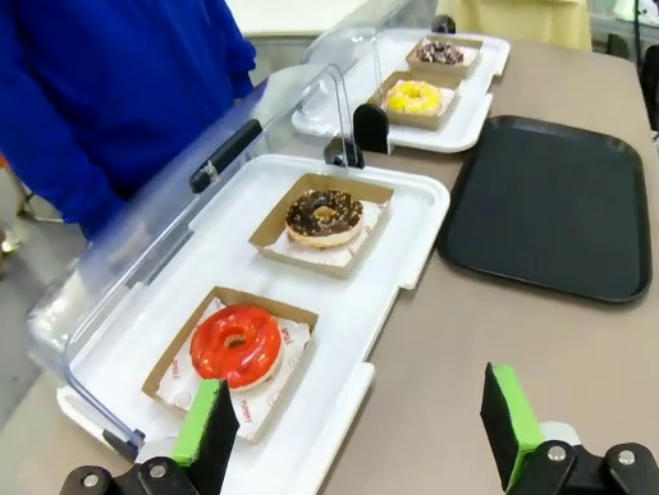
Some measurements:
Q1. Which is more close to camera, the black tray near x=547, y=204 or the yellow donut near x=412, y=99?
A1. The black tray is in front.

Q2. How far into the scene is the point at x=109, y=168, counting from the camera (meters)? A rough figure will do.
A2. I'd estimate 0.66 m.

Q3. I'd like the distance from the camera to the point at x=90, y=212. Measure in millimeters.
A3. Close to 634 mm.

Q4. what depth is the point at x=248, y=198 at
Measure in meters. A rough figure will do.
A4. Looks like 0.64 m.

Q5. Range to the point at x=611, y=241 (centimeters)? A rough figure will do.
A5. Its depth is about 50 cm.

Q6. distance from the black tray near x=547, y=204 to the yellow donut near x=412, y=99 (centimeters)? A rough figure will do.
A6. About 29 cm, straight-line.

